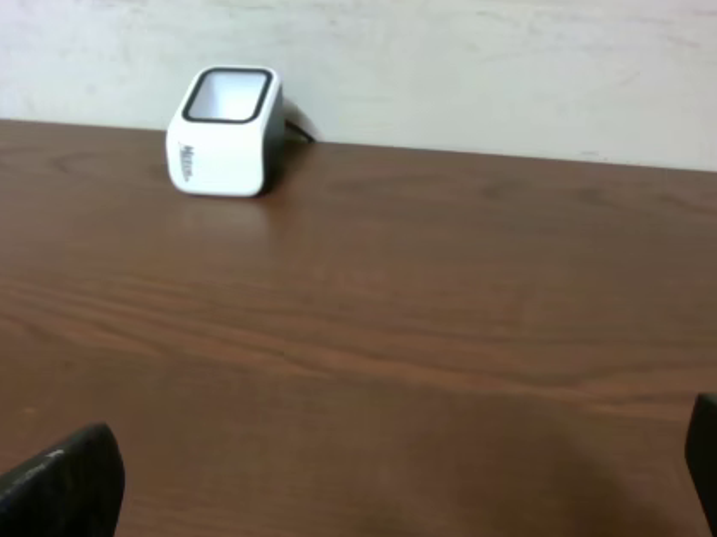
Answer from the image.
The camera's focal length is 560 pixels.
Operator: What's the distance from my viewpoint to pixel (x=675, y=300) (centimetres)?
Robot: approximately 36.4 cm
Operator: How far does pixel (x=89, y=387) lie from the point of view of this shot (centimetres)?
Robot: approximately 32.2 cm
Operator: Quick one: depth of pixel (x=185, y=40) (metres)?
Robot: approximately 0.575 m
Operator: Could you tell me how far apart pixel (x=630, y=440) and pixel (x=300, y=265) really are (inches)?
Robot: approximately 9.6 in
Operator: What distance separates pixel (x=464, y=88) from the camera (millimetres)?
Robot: approximately 537 mm
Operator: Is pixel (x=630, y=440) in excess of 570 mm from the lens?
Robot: no
